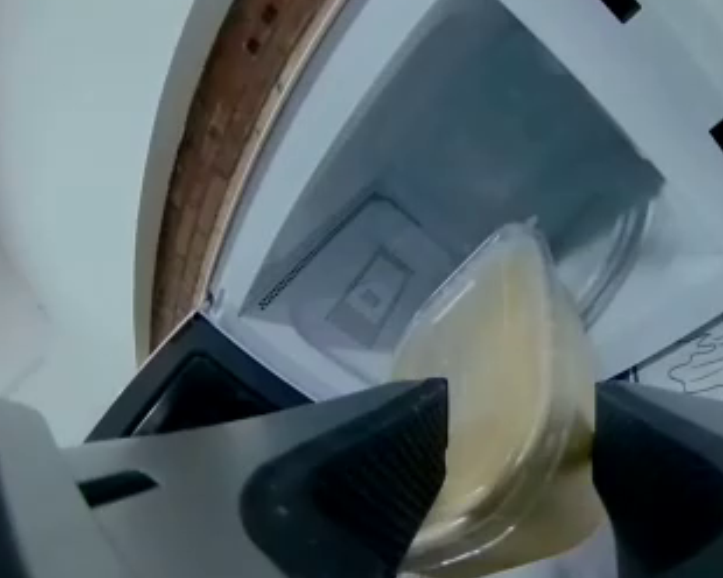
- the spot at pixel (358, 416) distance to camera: 82 millimeters
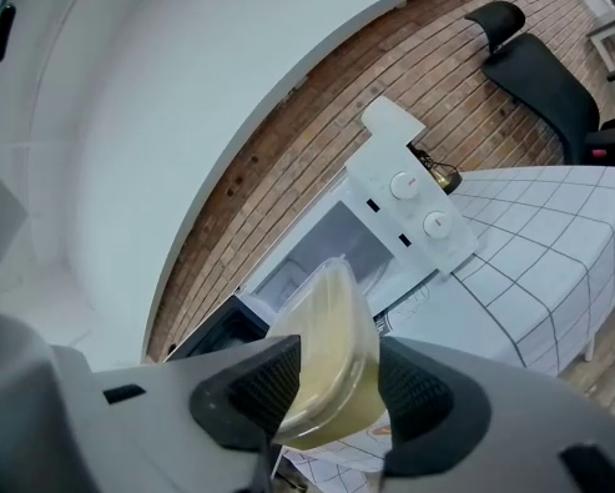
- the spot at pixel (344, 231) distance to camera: 572 millimeters
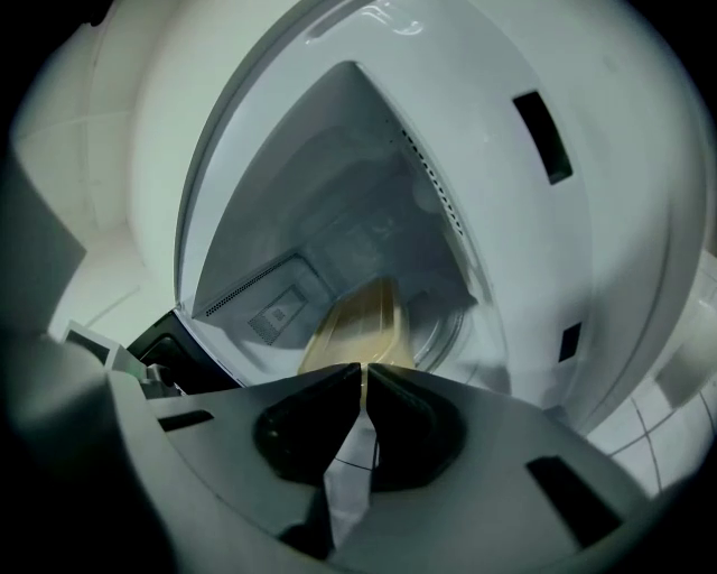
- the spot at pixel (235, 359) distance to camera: 190 millimeters
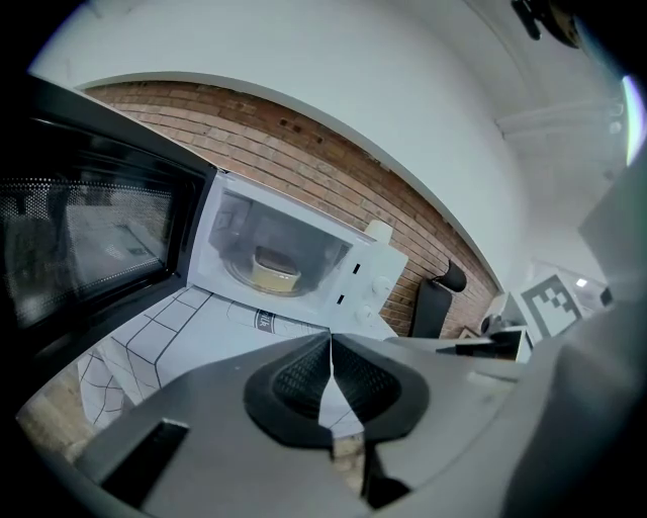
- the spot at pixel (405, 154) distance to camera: 605 millimeters
